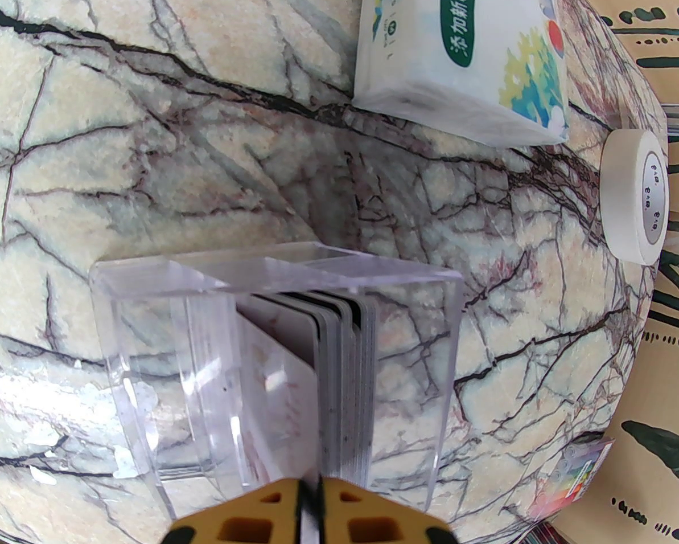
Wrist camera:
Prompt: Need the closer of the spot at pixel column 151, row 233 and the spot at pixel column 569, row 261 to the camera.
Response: the spot at pixel column 151, row 233

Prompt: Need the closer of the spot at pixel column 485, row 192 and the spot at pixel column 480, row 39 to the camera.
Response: the spot at pixel column 480, row 39

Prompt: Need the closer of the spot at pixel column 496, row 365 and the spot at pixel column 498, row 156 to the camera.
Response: the spot at pixel column 498, row 156

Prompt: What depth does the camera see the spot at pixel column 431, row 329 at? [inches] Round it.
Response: 8 inches

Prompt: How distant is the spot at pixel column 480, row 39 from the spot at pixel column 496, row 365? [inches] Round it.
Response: 7 inches

